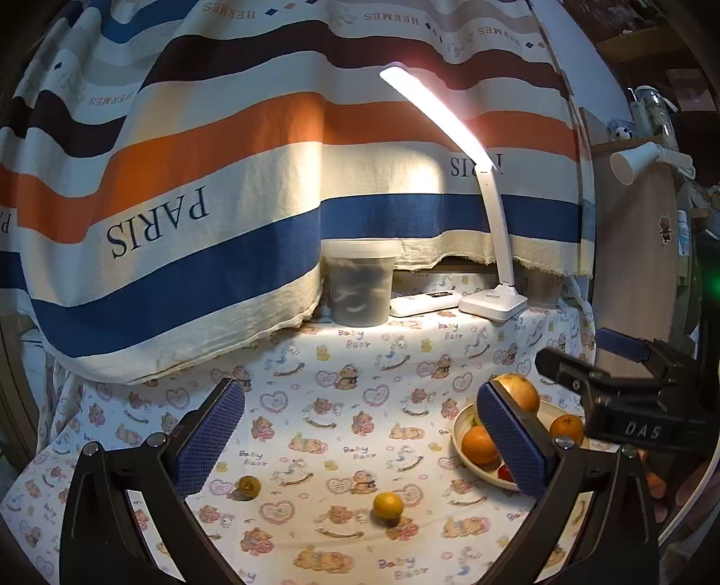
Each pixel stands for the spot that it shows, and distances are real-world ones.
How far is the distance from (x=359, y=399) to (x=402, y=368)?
0.068m

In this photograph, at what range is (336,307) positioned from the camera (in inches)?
13.66

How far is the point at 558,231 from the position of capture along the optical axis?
335 mm

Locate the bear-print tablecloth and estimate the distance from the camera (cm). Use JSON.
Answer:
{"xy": [342, 404], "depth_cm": 33.7}

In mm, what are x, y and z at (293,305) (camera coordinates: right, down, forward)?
(-68, 5, 284)

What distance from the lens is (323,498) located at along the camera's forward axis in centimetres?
22.6

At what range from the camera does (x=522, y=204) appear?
1.137 ft

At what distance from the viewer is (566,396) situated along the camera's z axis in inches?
15.67

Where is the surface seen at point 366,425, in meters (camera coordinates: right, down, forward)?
(0.011, 0.165, 0.340)

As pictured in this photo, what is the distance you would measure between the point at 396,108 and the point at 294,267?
0.879 ft

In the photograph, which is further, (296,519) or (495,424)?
(296,519)

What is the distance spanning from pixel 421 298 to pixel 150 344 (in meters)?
0.363

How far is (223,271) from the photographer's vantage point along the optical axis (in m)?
0.250

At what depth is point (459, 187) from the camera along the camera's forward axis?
16.84 inches

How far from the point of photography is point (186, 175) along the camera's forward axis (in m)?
0.226

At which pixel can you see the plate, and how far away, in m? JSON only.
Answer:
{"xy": [461, 428], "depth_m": 0.319}

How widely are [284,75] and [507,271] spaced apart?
432mm

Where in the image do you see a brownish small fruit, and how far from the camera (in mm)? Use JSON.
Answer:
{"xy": [249, 485], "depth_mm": 214}

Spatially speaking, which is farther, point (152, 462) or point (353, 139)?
point (353, 139)

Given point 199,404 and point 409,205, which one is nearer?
point 199,404
